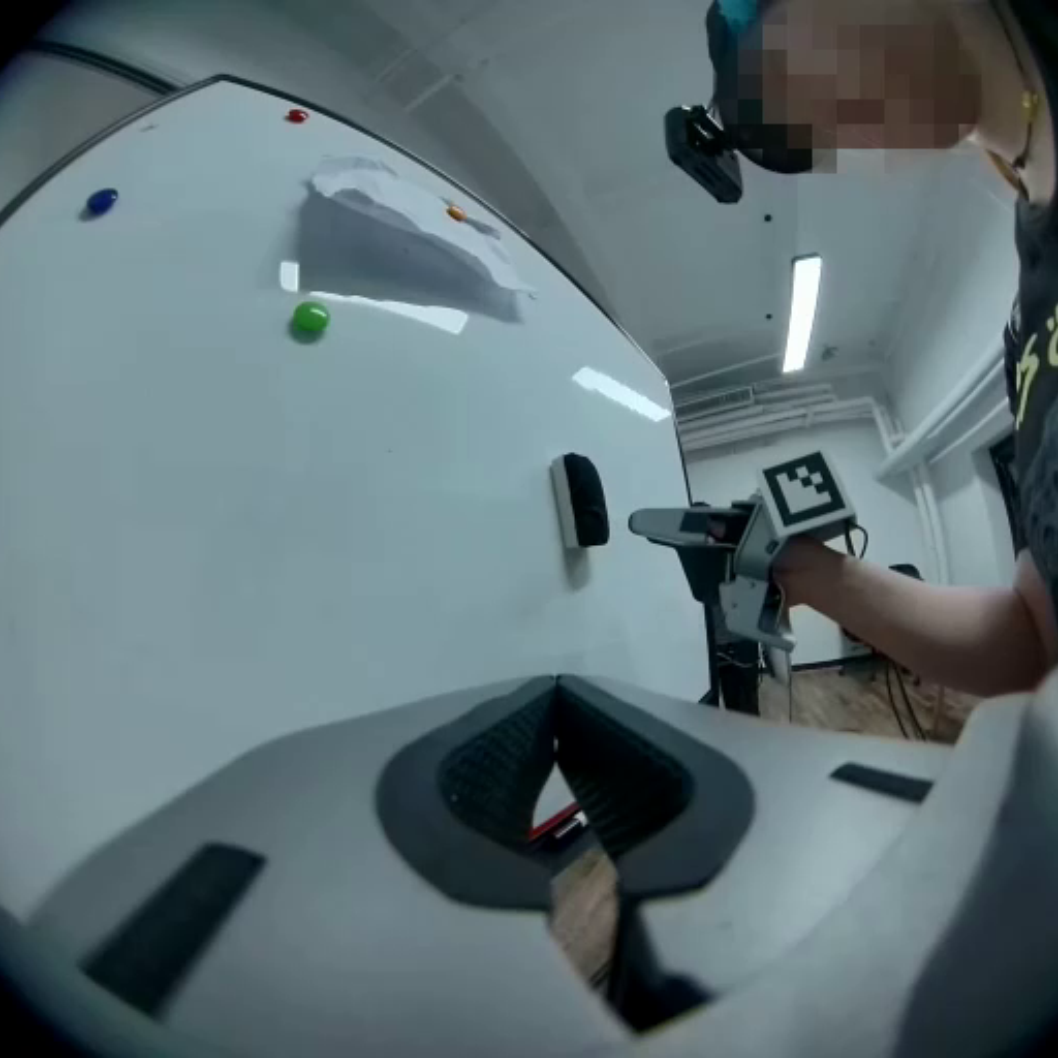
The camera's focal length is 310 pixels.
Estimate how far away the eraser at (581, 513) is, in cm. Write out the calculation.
Actual span ~ 10.9 cm
Opposite edges: (571, 454), (588, 547)
Apparent span = sqrt((588 - 571)**2 + (547 - 454)**2) = 95 px
Depth = focal length * actual span / apparent span = 310 * 10.9 / 95 = 35.6 cm
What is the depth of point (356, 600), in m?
0.185
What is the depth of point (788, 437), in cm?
307.8
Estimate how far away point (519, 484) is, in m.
0.322
